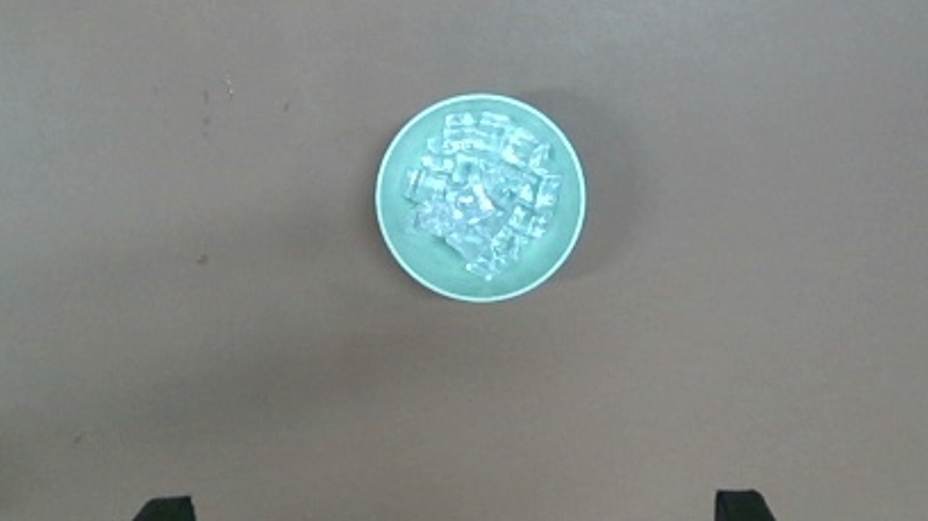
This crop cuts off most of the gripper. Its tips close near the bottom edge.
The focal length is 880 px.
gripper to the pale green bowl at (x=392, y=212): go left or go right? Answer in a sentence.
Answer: Aligning the TCP with the pale green bowl at (x=392, y=212) requires a shift to the left.
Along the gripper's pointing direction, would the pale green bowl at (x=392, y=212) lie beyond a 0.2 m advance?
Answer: Yep
